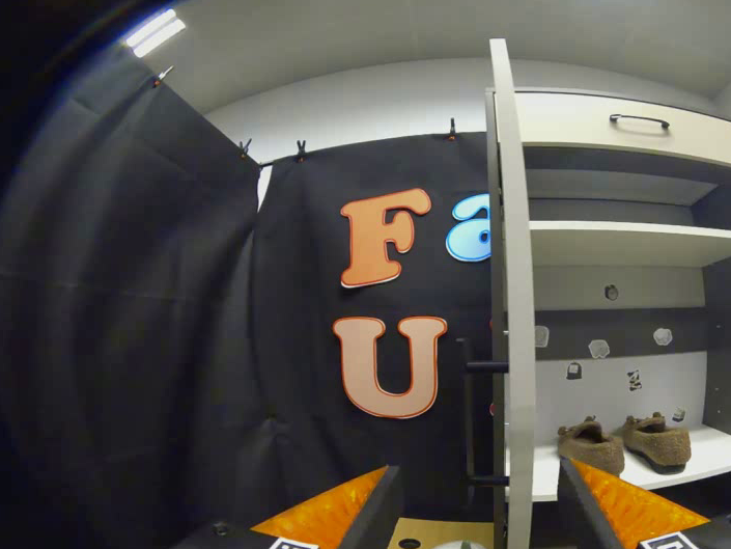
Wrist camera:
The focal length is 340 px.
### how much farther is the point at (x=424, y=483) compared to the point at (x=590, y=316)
I'd say 9.7 cm.

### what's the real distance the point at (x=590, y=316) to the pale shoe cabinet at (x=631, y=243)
Estimated: 22.6 cm.

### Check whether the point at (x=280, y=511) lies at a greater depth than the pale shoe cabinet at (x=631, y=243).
yep

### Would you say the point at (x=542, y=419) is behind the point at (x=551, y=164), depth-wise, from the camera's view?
yep

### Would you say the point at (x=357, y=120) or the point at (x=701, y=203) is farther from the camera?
The point at (x=357, y=120), by depth.

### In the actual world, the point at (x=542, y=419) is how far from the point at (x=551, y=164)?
I'd say 60.3 cm.

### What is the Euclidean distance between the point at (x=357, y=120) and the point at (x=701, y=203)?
106.8 cm or so.

